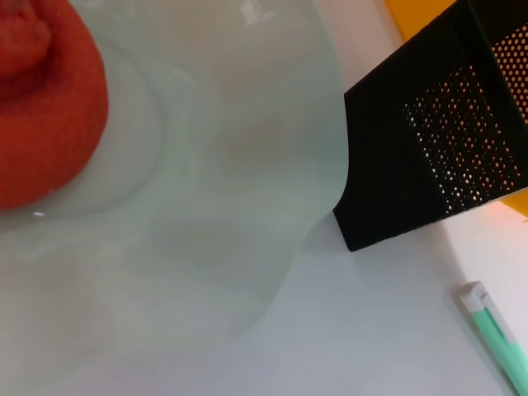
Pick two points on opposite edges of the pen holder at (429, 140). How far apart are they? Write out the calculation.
True size ≈ 7.9 cm
Edges: (430, 21), (430, 223)
Apparent size = 223 - 21 = 202 px
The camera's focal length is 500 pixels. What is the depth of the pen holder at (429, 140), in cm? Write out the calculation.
Distance from the camera = focal length × true size / apparent size = 500 × 7.9 / 202 = 19.6 cm
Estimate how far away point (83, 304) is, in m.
0.19
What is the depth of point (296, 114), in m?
0.22
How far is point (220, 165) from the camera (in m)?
0.23
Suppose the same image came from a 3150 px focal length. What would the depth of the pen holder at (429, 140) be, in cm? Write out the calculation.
Distance from the camera = focal length × true size / apparent size = 3150 × 7.9 / 202 = 123.2 cm
